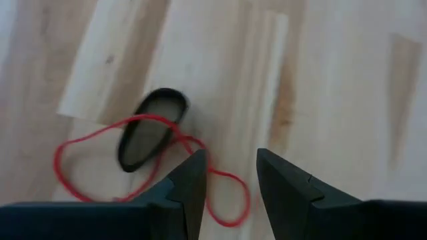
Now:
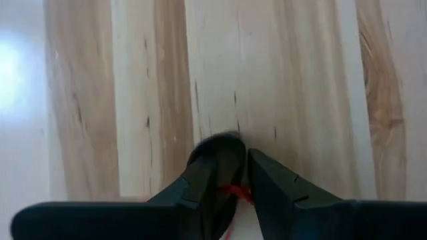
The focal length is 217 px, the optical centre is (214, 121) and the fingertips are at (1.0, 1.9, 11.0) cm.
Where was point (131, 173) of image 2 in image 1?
[77, 95]
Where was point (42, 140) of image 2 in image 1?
out of view
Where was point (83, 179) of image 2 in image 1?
[22, 86]
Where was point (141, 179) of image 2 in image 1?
[85, 103]
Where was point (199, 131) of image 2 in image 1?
[151, 82]
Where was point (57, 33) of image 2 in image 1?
out of view
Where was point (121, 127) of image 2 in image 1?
[83, 54]
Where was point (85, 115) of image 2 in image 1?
[51, 30]
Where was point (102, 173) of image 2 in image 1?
[47, 87]
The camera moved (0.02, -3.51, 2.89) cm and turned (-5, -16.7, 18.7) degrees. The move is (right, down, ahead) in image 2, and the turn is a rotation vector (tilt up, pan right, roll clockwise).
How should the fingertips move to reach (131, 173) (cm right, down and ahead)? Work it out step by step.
In image 1: (77, 95)
Lens distortion: small
With the camera's turn undone = (77, 95) rotated by (5, 16.7, -18.7) degrees = (148, 111)
Disparity in y = 111 - 173 = -62 px
Pixels from centre = 111 - 121 = -10 px
Depth = (focal length × move down - pixels from centre × move ahead) / disparity = (217 × (-3.51) - (-10) × 2.89) / (-62) = (-761.67 - (-28.9)) / (-62) = -732.77 / (-62) = 11.8 cm
Right of the camera = (x - centre x) × depth / focal length = (131 - 214) × 11.8 / 217 = -4.5 cm
Down from the camera = (y - centre y) × depth / focal length = (173 - 121) × 11.8 / 217 = 2.8 cm
Offset = (right, down, depth) - fingertips = (-4.5, 2.8, 11.8) - (1.0, 1.9, 11.0) = (-5.5, 0.9, 0.8) cm
Would the fingertips close on that exact spot? no
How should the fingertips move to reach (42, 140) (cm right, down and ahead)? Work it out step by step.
In image 1: out of view, so can't triangulate
Estimated depth ≈ 12.6 cm
Right of the camera ≈ -10.2 cm
Down from the camera ≈ 1.1 cm
Offset = (right, down, depth) - fingertips = (-10.2, 1.1, 12.6) - (1.0, 1.9, 11.0) = (-11.2, -0.8, 1.6) cm
Would the fingertips close on that exact spot? no
